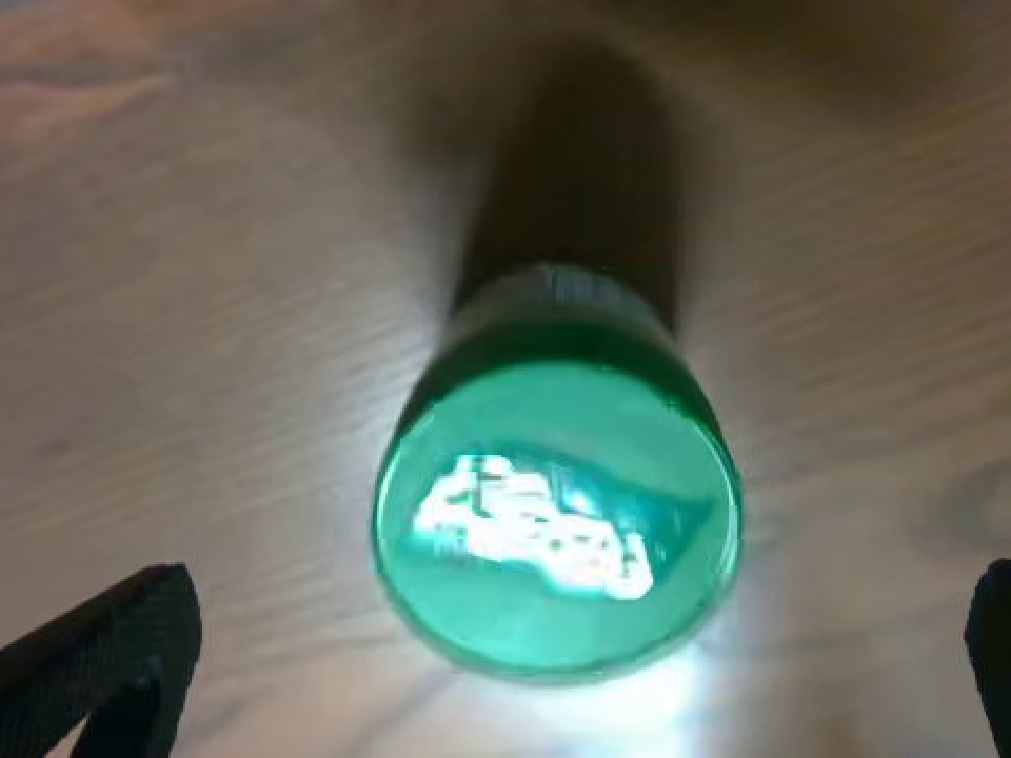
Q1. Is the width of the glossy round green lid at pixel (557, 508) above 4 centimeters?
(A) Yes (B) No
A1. A

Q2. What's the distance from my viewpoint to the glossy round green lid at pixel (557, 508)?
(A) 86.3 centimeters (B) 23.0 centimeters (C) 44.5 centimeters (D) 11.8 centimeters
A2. D

